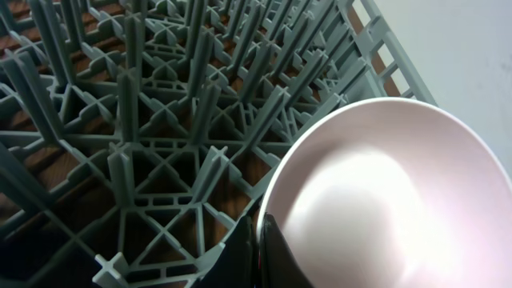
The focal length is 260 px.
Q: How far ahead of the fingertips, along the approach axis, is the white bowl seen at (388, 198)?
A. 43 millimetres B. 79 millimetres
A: A.
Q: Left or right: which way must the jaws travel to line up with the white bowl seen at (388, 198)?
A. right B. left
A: A.
